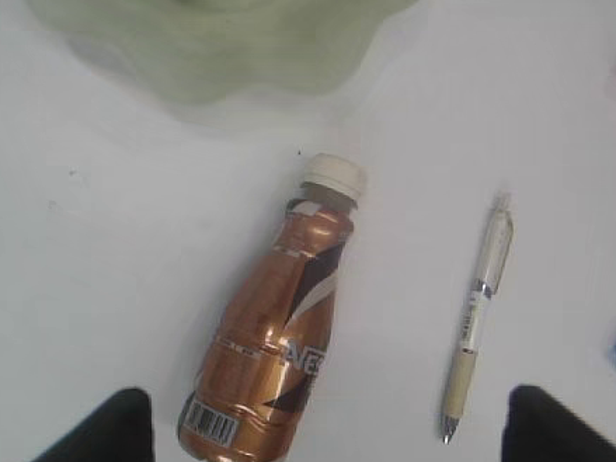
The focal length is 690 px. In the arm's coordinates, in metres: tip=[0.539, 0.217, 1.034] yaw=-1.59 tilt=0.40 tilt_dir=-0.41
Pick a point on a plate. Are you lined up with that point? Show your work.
Plate: at (288, 40)
Going straight down, the gripper lands at: (251, 321)
Gap right in the image ~ 0.022 m
Gap up in the image ~ 0.152 m
Image right, in the arm's axes = (cos(yaw), sin(yaw)) = (cos(-1.59), sin(-1.59)) = (-0.019, -1.000)
Image up, in the arm's axes = (-sin(yaw), cos(yaw)) = (1.000, -0.019)
Move = gap right * image right + gap up * image up = 0.022 * (-0.019, -1.000) + 0.152 * (1.000, -0.019) = (0.152, -0.025) m
New position = tip + move = (0.539, 0.217) + (0.152, -0.025) = (0.691, 0.192) m
Length of the move = sqrt(0.152**2 + (-0.025)**2) = 0.154 m
Lined up (within 0.02 m)? 0.154 >= 0.02, so no
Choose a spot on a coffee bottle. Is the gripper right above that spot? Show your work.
Coffee bottle: at (271, 327)
Going straight down, the gripper lands at: (251, 321)
Gap right in the image ~ 0.010 m
Gap up in the image ~ -0.003 m
Image right, in the arm's axes = (cos(yaw), sin(yaw)) = (cos(-1.59), sin(-1.59)) = (-0.019, -1.000)
Image up, in the arm's axes = (-sin(yaw), cos(yaw)) = (1.000, -0.019)
Move = gap right * image right + gap up * image up = 0.010 * (-0.019, -1.000) + (-0.003) * (1.000, -0.019) = (-0.003, -0.010) m
New position = tip + move = (0.539, 0.217) + (-0.003, -0.010) = (0.536, 0.207) m
Length of the move = sqrt((-0.003)**2 + (-0.010)**2) = 0.010 m
Lined up (within 0.02 m)? 0.010 < 0.02, so yes
